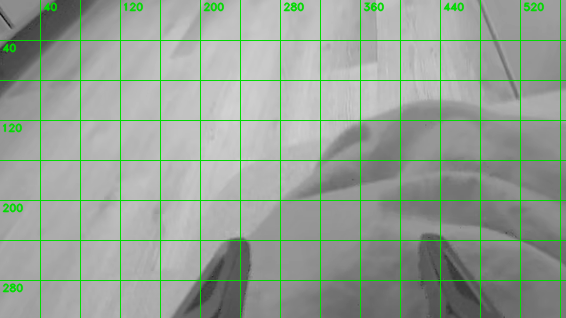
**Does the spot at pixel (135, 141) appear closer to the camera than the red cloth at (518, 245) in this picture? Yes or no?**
no

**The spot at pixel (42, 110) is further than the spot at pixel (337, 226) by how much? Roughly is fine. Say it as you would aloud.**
one thousand five hundred sixteen millimetres

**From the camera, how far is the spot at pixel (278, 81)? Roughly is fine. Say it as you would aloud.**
one thousand two hundred fifty-four millimetres

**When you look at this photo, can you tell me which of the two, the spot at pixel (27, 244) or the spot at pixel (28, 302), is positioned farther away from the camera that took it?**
the spot at pixel (27, 244)

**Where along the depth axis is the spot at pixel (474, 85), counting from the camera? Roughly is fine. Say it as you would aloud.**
nine hundred sixty-two millimetres

